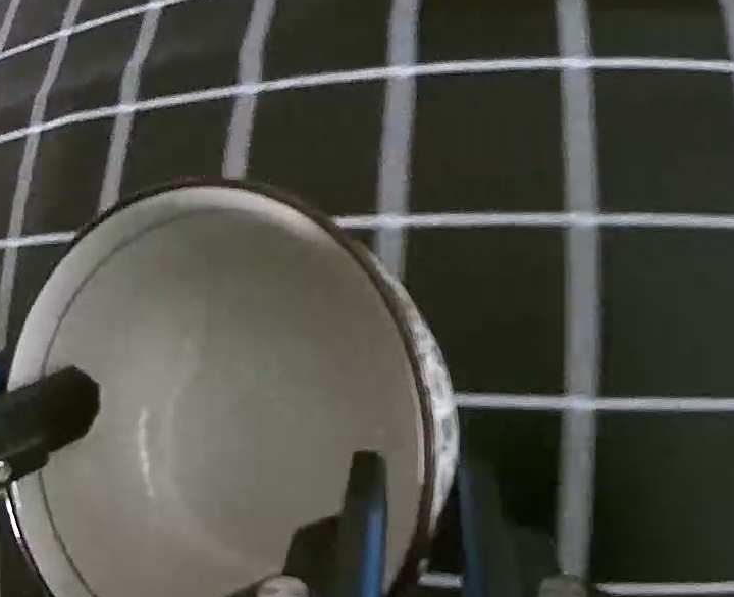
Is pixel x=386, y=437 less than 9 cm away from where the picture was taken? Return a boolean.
False

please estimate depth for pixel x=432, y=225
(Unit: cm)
17.1 cm.

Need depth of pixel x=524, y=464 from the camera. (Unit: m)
Around 0.152 m.

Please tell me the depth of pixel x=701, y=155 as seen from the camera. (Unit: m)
0.151 m from the camera.

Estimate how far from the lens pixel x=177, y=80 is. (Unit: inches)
Looks like 8.3 in.

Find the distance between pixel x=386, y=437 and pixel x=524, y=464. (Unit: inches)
Around 1.5 in.

